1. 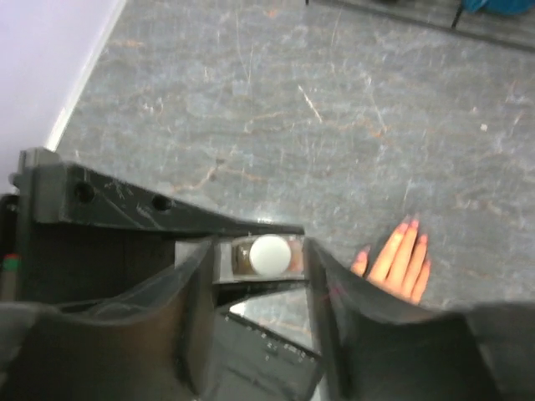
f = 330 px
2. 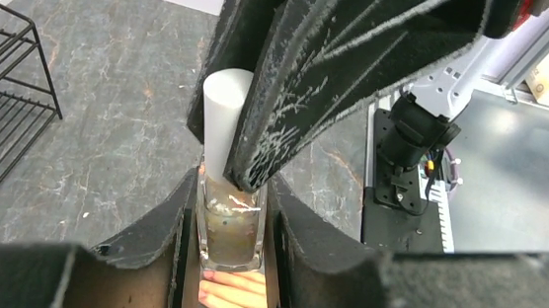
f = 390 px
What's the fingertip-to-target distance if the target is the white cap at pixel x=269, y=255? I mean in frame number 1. 2.6 centimetres.
